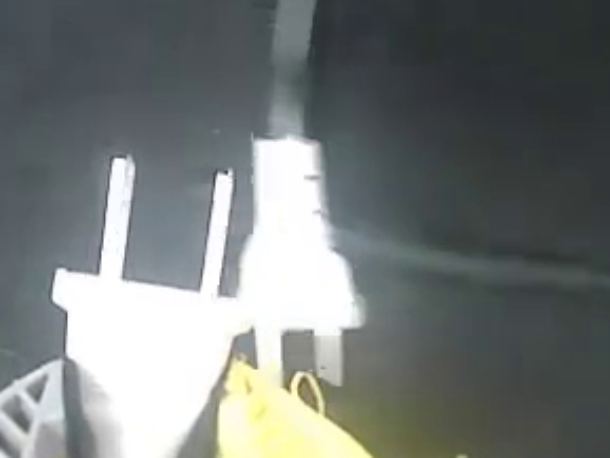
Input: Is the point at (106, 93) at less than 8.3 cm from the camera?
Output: Nope
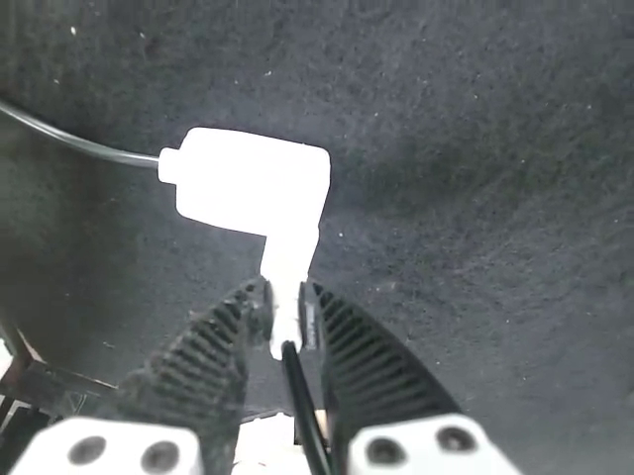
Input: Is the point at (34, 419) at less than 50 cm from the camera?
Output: Yep
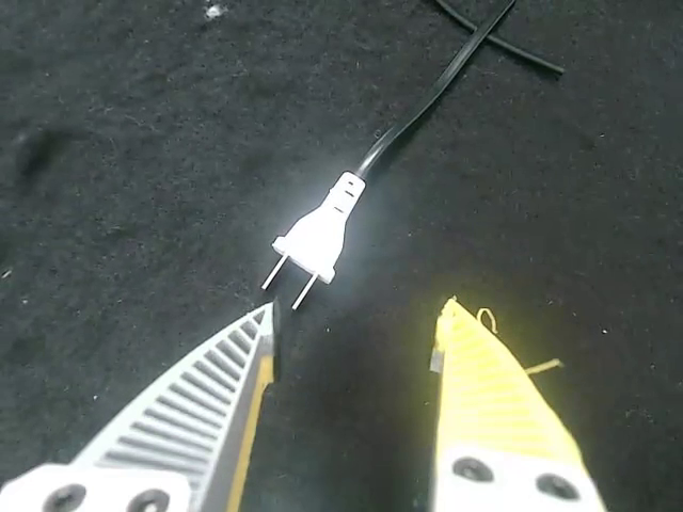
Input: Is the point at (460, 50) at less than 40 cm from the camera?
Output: Yep
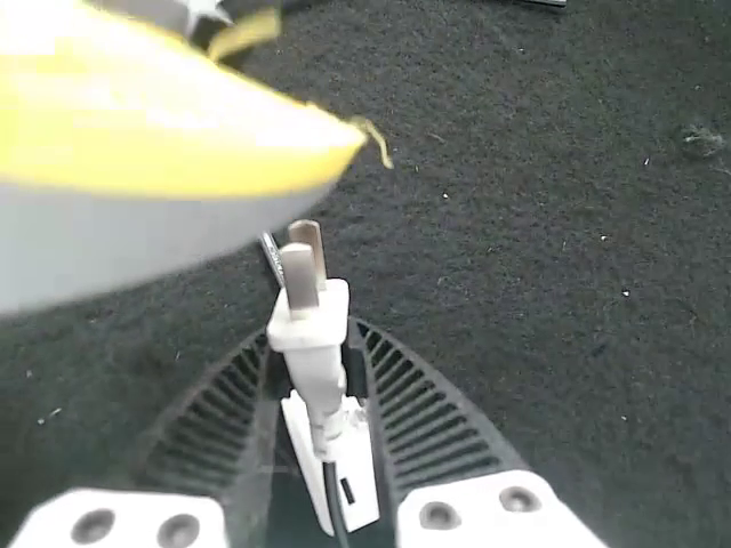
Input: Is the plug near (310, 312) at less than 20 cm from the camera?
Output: Yep
